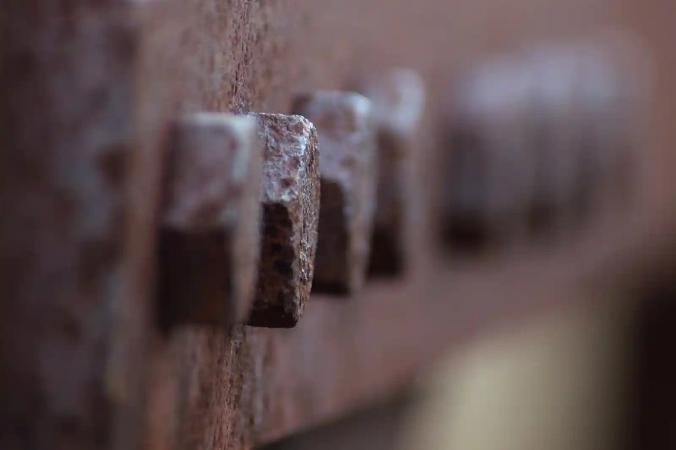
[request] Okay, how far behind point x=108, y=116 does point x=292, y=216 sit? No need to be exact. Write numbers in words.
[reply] four centimetres
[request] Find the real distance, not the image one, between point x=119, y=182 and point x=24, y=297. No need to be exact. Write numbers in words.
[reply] two centimetres
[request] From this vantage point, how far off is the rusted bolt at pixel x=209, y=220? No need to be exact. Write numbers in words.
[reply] twenty-three centimetres
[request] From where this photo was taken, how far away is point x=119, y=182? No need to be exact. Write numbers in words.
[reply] twenty-two centimetres
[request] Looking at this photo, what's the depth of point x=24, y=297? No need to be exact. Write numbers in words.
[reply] twenty-two centimetres
